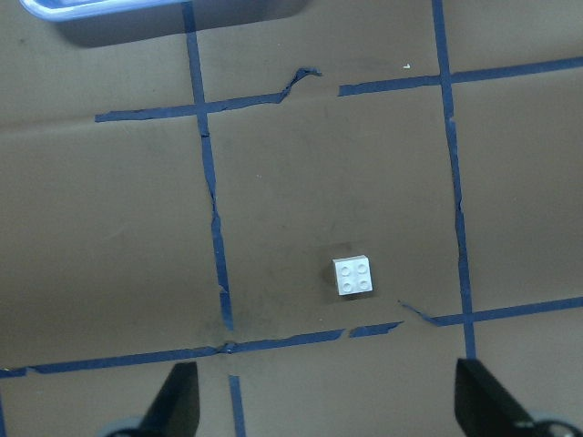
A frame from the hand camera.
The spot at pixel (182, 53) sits 404 mm from the camera.
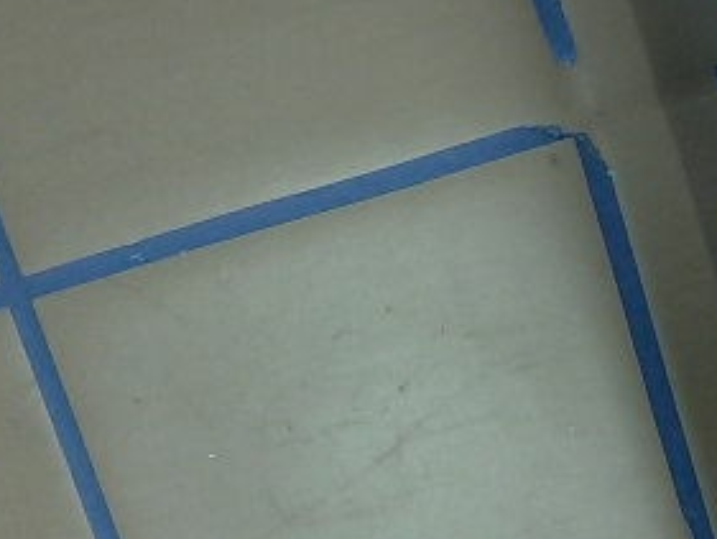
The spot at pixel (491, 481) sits 488 mm from the camera.
